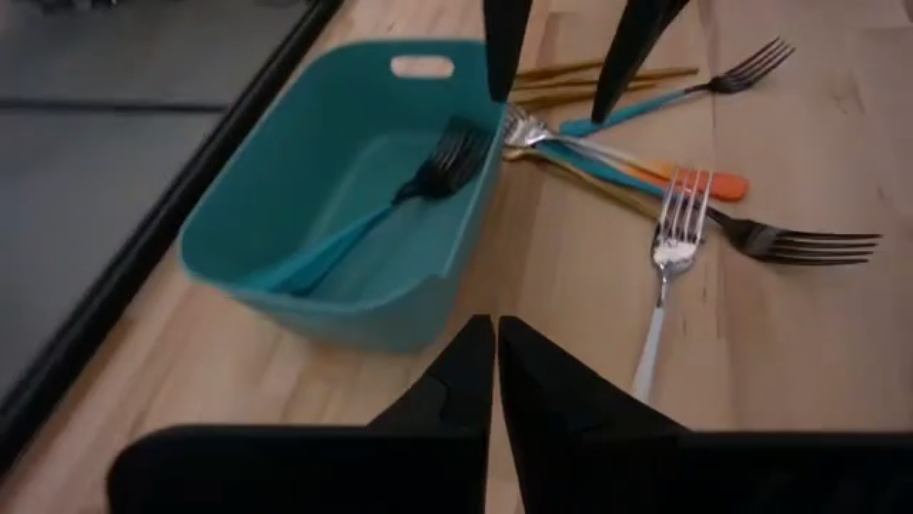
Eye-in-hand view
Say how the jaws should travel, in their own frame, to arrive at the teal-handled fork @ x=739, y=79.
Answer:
right: 202 millimeters, up: 67 millimeters and forward: 278 millimeters
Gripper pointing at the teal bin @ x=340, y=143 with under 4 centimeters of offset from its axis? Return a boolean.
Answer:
false
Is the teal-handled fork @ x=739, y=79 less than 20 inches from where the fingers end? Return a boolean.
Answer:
true
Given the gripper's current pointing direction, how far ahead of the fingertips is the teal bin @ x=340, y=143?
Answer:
269 millimeters
